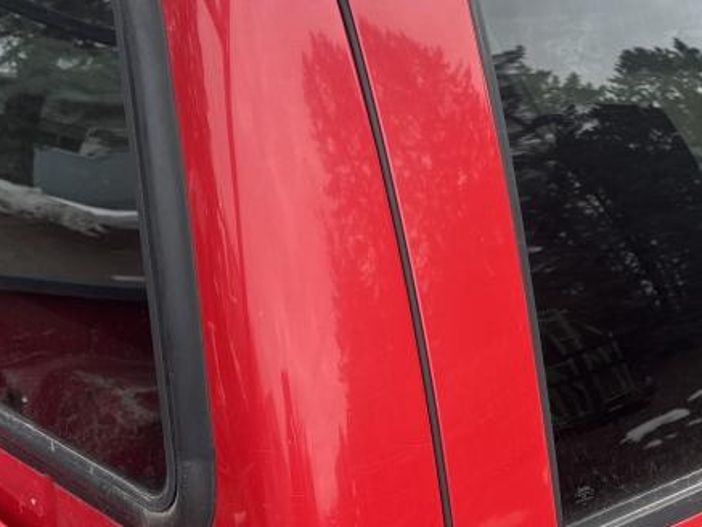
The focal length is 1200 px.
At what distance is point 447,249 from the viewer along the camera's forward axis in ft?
3.96

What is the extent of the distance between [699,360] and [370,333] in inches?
21.4

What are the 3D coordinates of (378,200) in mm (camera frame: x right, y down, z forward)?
(28, -62, 1165)

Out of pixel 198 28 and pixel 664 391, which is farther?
pixel 664 391

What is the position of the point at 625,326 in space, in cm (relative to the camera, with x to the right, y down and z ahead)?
(33, 8, 140)

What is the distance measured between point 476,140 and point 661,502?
0.50 m

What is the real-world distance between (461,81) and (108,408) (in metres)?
0.55

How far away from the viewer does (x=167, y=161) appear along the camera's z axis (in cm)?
116

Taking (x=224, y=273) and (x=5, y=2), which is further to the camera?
(x=5, y=2)

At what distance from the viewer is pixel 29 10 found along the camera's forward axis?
1.47m

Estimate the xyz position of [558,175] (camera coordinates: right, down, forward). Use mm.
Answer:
(239, -101, 1364)

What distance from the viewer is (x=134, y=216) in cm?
130

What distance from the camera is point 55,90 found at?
1480 mm

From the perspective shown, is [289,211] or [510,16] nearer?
[289,211]

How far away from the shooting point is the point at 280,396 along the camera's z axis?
1.11 m

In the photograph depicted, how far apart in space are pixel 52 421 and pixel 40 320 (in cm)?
14

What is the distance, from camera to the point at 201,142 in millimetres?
1135

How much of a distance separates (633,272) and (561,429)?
230mm

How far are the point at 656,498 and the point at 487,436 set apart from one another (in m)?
0.30

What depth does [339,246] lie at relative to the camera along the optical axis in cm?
113

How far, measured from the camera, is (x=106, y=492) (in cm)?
134
